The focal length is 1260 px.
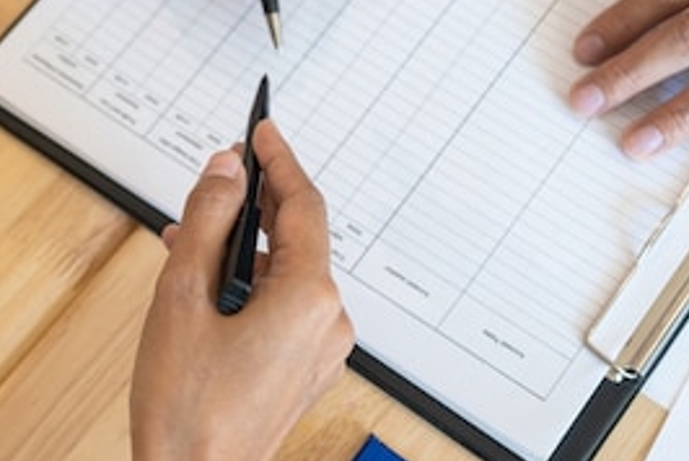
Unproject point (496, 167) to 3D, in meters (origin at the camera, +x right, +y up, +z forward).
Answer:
(0.09, 0.04, 0.76)

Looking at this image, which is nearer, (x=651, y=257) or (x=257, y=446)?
(x=257, y=446)

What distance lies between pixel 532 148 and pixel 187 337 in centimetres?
27

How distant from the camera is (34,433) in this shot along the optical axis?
730 mm

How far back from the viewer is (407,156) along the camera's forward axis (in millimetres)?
768

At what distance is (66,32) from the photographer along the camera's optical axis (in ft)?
2.69

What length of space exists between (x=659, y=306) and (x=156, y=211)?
0.30 m

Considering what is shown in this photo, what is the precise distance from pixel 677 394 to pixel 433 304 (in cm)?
14

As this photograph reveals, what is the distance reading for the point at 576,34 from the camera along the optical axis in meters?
0.80

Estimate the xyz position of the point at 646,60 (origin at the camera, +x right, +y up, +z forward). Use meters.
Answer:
(0.18, 0.10, 0.76)

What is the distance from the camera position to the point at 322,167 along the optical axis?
2.51 ft

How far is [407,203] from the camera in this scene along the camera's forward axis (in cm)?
76

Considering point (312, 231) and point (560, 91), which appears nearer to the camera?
point (312, 231)

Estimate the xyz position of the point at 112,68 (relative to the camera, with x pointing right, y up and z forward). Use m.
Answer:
(-0.15, 0.10, 0.80)

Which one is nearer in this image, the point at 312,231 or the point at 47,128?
the point at 312,231

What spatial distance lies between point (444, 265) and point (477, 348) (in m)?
0.05

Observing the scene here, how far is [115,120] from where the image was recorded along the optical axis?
0.79 meters

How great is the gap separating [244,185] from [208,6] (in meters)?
0.22

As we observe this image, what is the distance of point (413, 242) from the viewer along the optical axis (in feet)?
2.45

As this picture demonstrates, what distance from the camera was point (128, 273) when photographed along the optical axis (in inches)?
30.0

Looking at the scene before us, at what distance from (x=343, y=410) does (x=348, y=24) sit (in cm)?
25
